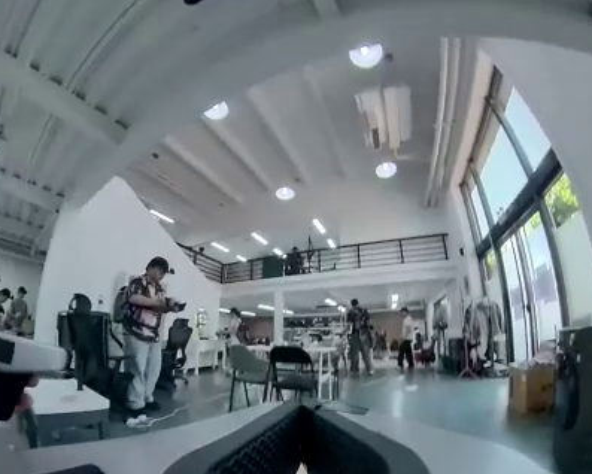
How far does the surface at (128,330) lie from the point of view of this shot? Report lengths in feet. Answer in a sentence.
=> Its depth is about 6.0 feet.
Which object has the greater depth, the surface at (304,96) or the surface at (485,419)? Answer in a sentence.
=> It would be the surface at (304,96).
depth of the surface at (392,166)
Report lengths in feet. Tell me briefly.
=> 17.2 feet.
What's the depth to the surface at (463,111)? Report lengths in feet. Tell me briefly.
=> 11.3 feet, roughly.
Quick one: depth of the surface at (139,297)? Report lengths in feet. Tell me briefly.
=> Roughly 6.3 feet from the viewpoint.
